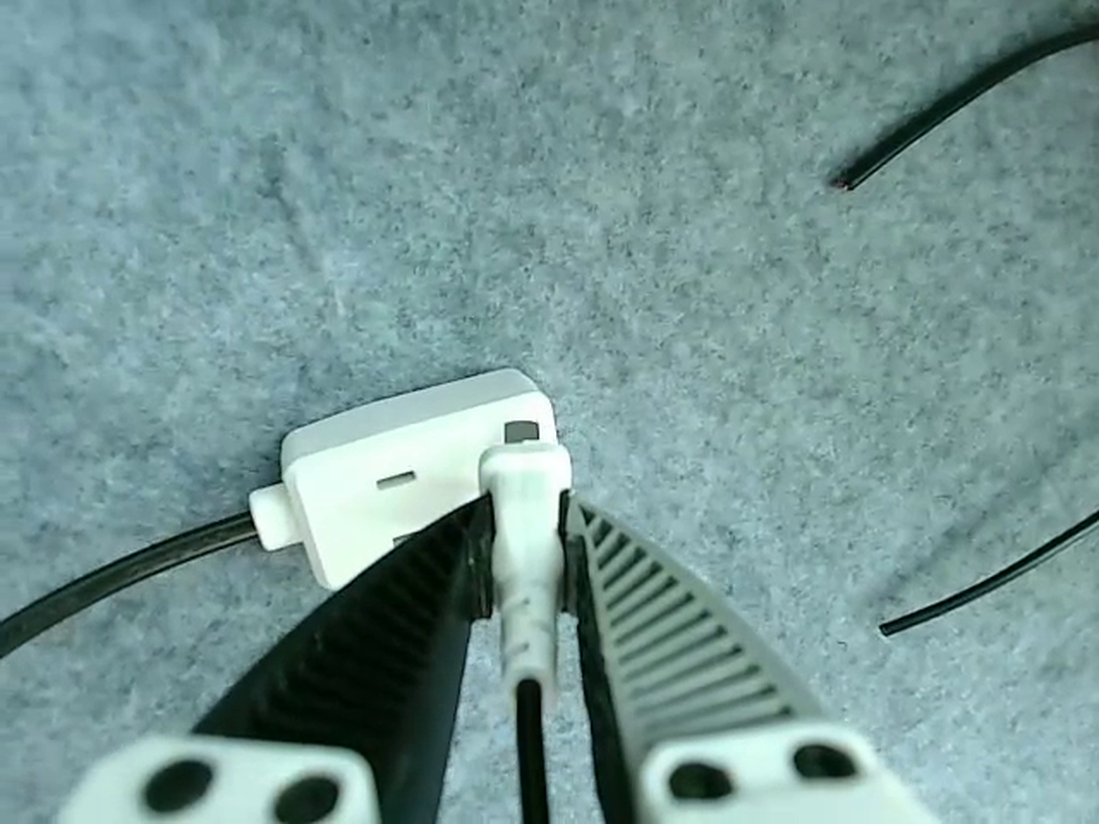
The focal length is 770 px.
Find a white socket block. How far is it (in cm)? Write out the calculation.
Location: (383, 467)
Edges: (263, 545), (520, 374)
Size in pixels = sqrt((520 - 263)**2 + (545 - 374)**2) = 309 px
Actual size ~ 5.9 cm
Depth = focal length * actual size / size in pixels = 770 * 5.9 / 309 = 14.7 cm
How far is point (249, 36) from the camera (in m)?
0.12
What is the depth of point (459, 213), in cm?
14.5
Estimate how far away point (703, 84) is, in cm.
15.2
